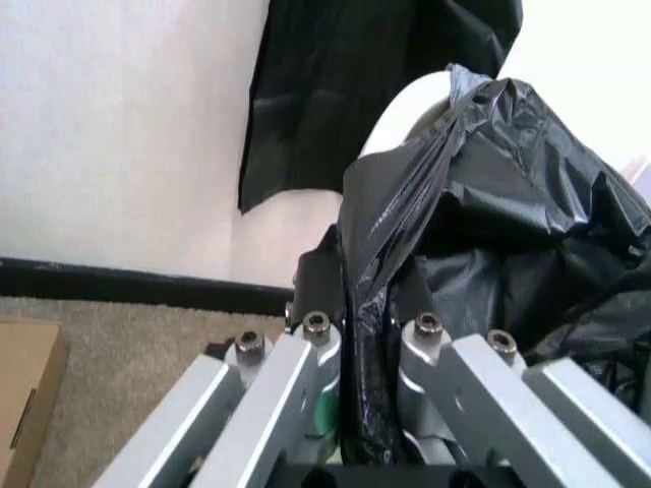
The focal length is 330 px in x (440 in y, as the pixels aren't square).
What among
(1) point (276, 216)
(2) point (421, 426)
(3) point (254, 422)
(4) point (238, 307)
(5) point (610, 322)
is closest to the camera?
(3) point (254, 422)

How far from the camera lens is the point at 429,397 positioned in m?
0.084

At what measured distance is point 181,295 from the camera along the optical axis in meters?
0.534

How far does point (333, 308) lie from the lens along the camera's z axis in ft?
0.313

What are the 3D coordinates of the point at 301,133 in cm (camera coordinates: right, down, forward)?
(-2.8, -10.8, 41.7)

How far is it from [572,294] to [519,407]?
11.9cm

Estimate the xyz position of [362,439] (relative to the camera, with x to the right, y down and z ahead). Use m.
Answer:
(0.011, 0.041, 0.092)

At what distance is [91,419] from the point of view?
41.1 cm

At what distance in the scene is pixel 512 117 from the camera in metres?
0.149

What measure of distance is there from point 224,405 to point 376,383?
0.141ft

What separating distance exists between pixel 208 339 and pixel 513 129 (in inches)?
19.58

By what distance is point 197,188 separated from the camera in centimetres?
44.8

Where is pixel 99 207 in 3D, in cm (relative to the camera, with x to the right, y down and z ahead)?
(-29.5, -3.8, 42.8)

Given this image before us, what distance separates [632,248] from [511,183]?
0.061 m

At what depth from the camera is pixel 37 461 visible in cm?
37.1

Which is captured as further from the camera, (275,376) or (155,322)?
(155,322)

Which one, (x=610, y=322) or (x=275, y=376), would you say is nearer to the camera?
(x=275, y=376)

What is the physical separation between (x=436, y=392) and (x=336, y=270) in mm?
43

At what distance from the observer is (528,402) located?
0.062m

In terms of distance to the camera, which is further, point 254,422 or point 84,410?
point 84,410

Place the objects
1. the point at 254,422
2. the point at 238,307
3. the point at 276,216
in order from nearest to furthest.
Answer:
the point at 254,422
the point at 276,216
the point at 238,307

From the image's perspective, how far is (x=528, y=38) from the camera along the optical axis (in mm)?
439

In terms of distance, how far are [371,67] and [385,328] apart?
0.361 m
